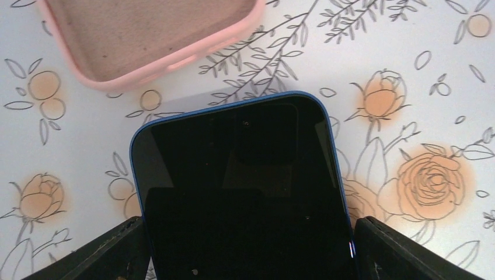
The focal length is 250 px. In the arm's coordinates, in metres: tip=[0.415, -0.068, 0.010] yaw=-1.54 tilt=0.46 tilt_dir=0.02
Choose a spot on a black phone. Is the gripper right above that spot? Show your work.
Black phone: at (234, 161)
Going straight down, the gripper lands at: (253, 230)
Offset right in the picture ≈ -0.006 m
Offset up in the picture ≈ 0.026 m
Picture right, in the arm's axes = (cos(yaw), sin(yaw)) = (cos(-1.54), sin(-1.54)) = (0.031, -1.000)
Picture up, in the arm's axes = (-sin(yaw), cos(yaw)) = (1.000, 0.031)
Move = offset right × picture right + offset up × picture up = -0.006 × (0.031, -1.000) + 0.026 × (1.000, 0.031) = (0.026, 0.007) m
New position = tip + move = (0.415, -0.068) + (0.026, 0.007) = (0.441, -0.061) m
Distance to move = √(0.026² + 0.007²) = 0.027 m
Lined up (within 0.02 m)? 0.027 ≥ 0.02, so no
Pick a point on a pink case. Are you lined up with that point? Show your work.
Pink case: at (115, 21)
Going straight down, the gripper lands at: (253, 230)
Offset right in the picture ≈ -0.052 m
Offset up in the picture ≈ 0.081 m
Picture right, in the arm's axes = (cos(yaw), sin(yaw)) = (cos(-1.54), sin(-1.54)) = (0.031, -1.000)
Picture up, in the arm's axes = (-sin(yaw), cos(yaw)) = (1.000, 0.031)
Move = offset right × picture right + offset up × picture up = -0.052 × (0.031, -1.000) + 0.081 × (1.000, 0.031) = (0.079, 0.055) m
New position = tip + move = (0.415, -0.068) + (0.079, 0.055) = (0.494, -0.013) m
Distance to move = √(0.079² + 0.055²) = 0.096 m
Lined up (within 0.02 m)? 0.096 ≥ 0.02, so no
